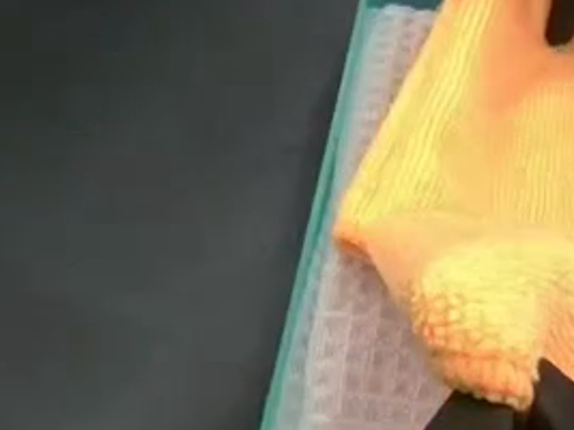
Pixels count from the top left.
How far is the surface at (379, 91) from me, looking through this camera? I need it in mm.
About 244 mm.
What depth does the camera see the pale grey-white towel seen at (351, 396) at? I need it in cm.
About 20.5 cm.
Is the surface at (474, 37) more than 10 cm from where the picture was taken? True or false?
True.
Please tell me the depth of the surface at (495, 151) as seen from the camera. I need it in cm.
About 22.3 cm.
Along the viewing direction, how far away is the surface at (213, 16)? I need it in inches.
About 11.3 in.
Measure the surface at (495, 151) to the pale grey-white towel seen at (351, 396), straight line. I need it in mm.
About 92 mm.
